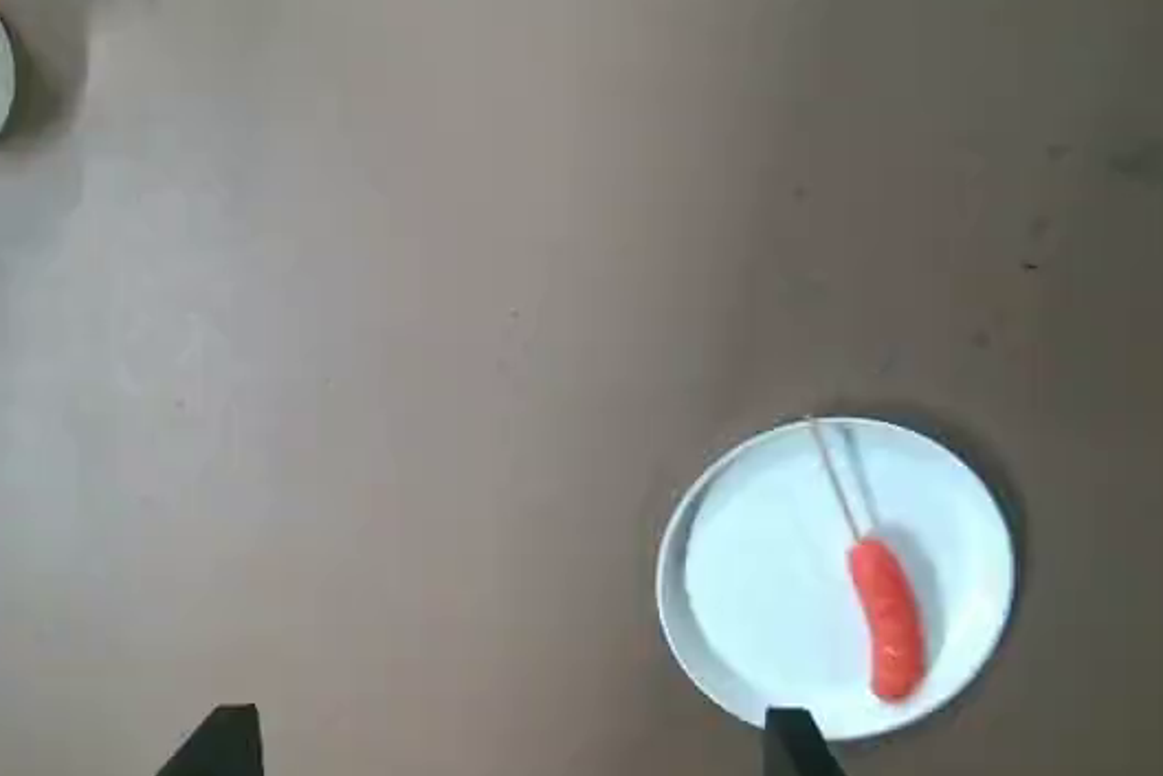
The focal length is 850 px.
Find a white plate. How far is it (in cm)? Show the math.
Location: (761, 610)
Edge pixels: (658, 578), (1012, 578)
Apparent size = 1012 − 658 = 354 px
True size ≈ 18.3 cm
Distance = focal length × true size / apparent size = 850 × 18.3 / 354 = 43.9 cm
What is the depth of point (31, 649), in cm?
52.2
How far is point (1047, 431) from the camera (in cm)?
43.5
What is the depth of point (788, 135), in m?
0.413
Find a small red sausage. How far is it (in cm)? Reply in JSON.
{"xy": [882, 588], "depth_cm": 43.4}
